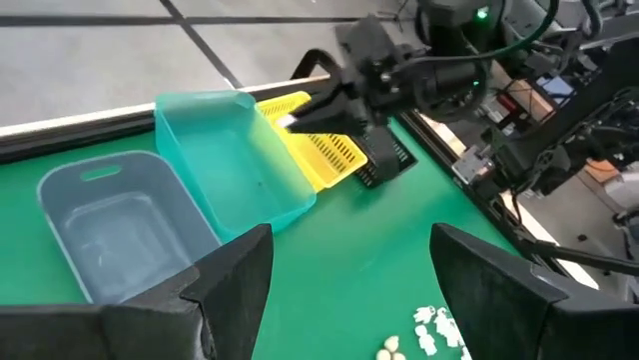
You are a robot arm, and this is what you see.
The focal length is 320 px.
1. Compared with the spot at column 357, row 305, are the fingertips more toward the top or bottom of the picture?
Top
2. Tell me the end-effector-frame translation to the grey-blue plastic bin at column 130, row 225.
Left by 8.1 inches / down by 3.8 inches / forward by 7.6 inches
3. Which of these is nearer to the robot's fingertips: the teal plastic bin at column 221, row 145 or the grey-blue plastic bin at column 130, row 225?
grey-blue plastic bin
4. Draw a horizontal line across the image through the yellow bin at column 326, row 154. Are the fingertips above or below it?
Below
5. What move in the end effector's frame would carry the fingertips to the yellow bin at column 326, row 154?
Left by 0.2 inches / down by 3.2 inches / forward by 16.4 inches
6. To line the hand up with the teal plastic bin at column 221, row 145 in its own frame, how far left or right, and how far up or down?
Left by 6.0 inches / down by 1.9 inches
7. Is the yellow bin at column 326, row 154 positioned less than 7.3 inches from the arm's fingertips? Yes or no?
No
